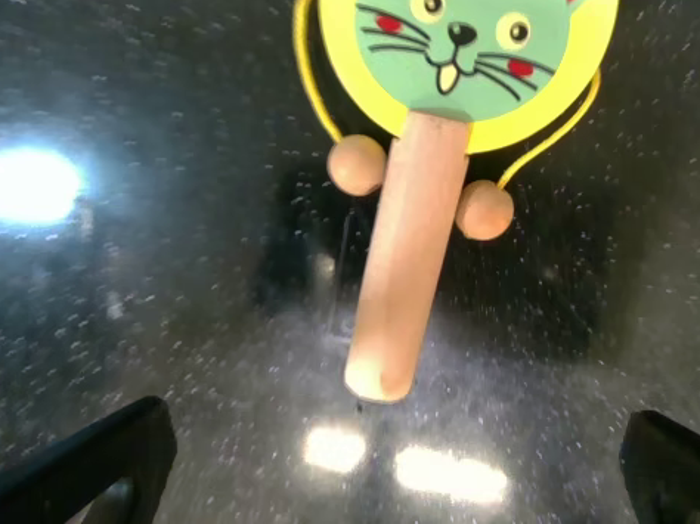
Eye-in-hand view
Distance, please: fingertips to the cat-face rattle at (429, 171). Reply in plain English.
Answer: It's 4.9 centimeters.
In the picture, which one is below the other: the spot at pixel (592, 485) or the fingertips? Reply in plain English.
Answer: In the picture, the spot at pixel (592, 485) is below the fingertips.
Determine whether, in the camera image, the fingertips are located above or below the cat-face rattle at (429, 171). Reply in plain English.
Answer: The fingertips appear below the cat-face rattle at (429, 171) in the camera image.
